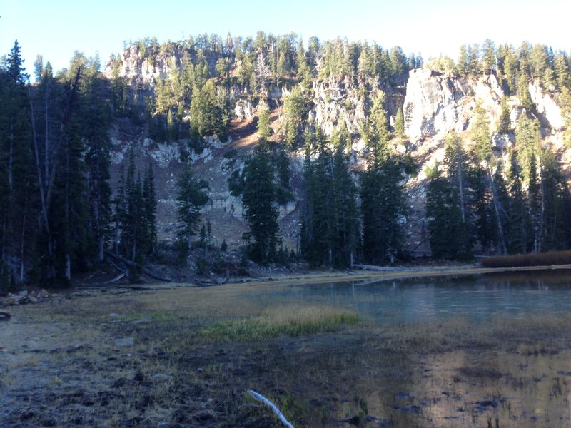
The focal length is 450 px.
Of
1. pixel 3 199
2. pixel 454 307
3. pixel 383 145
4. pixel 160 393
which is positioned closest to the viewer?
pixel 160 393

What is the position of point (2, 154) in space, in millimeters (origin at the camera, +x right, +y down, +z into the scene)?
(-19810, -4172, 31234)

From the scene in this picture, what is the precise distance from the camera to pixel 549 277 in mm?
35000

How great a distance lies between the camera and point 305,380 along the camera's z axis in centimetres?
866

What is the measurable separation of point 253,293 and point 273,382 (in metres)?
23.0

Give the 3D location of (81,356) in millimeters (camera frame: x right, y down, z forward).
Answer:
(-5113, 3560, 11156)

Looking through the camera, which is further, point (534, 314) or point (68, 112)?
point (68, 112)

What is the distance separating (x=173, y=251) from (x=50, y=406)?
47.1 m

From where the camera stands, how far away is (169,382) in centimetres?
851

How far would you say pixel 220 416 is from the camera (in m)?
6.82

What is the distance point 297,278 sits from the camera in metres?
48.3

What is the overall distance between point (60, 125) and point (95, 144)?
6.56 m

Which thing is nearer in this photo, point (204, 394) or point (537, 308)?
point (204, 394)

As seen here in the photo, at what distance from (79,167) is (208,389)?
114 ft

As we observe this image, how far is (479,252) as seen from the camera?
6844cm

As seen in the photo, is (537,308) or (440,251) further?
(440,251)

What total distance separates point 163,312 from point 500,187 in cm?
6623

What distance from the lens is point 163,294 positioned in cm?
3203

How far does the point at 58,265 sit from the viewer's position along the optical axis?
36.5m

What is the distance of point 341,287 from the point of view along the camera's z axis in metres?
35.6

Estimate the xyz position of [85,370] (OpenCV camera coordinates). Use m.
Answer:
(-4.35, 3.40, 9.69)

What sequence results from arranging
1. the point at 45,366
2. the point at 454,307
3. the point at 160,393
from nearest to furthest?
the point at 160,393, the point at 45,366, the point at 454,307

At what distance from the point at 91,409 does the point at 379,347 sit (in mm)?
6866
